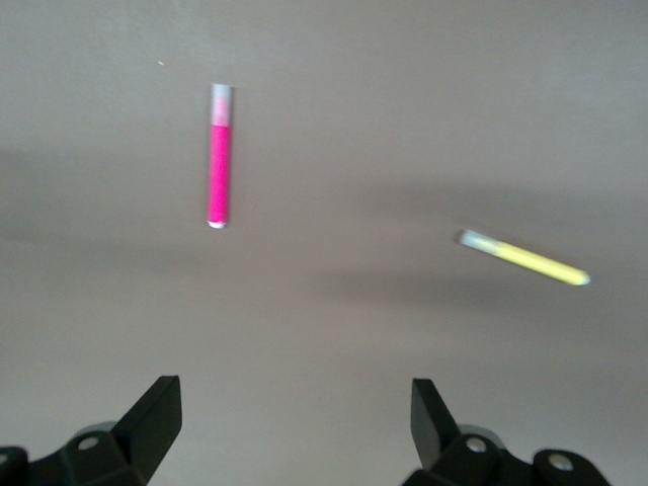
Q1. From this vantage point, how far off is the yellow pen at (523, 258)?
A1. 0.386 m

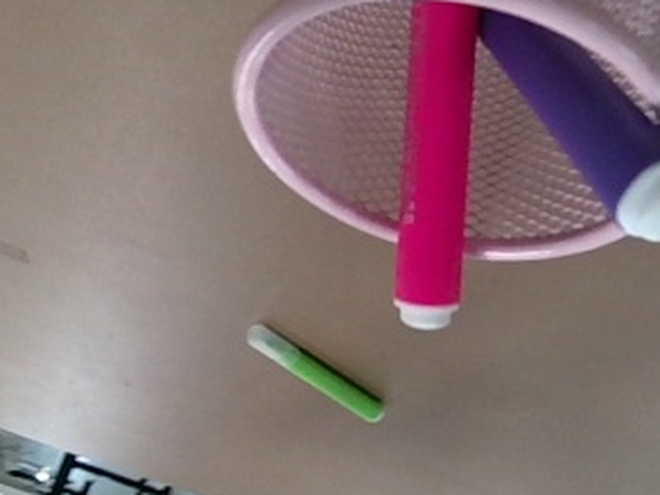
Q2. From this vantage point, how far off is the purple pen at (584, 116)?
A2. 0.149 m

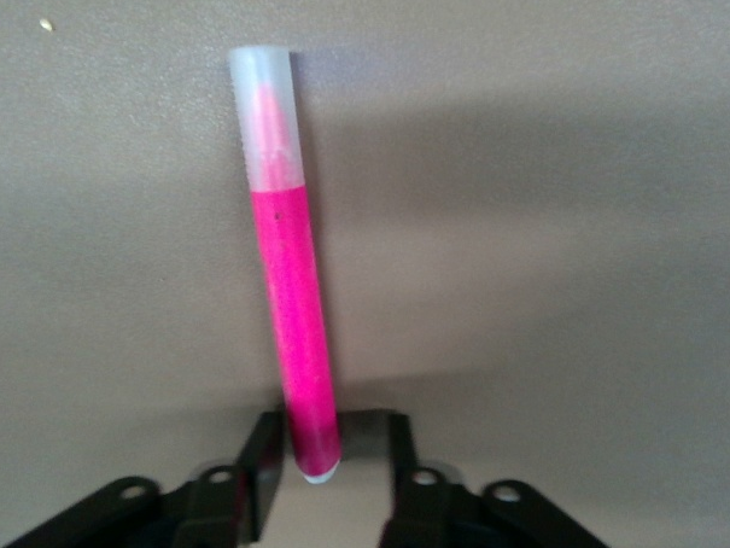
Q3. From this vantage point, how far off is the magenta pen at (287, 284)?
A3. 0.128 m

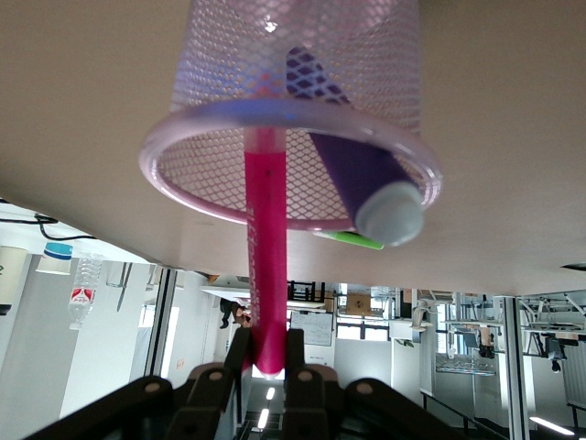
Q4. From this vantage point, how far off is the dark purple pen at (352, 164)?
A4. 0.080 m

